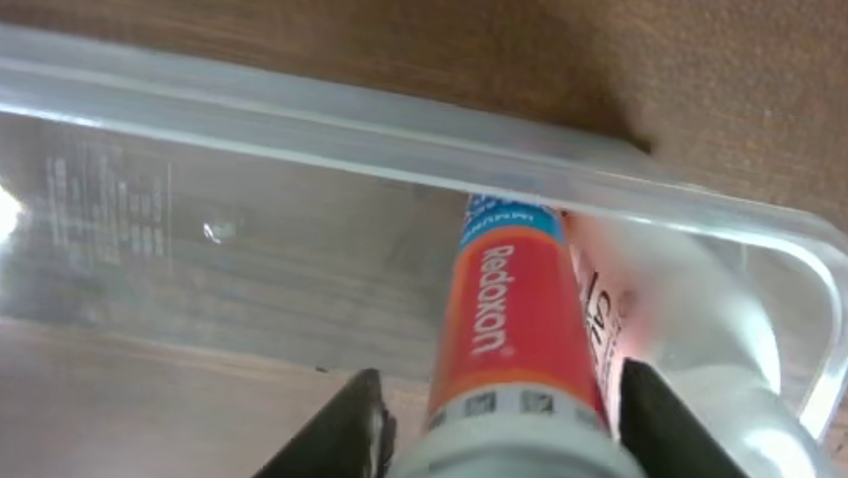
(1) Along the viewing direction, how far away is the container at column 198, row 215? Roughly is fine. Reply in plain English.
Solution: The depth is 0.20 metres.
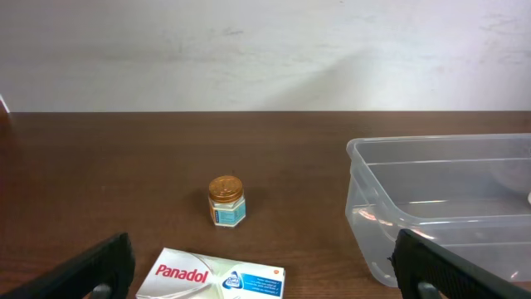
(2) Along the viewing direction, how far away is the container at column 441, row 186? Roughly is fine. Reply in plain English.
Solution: The depth is 0.35 metres.
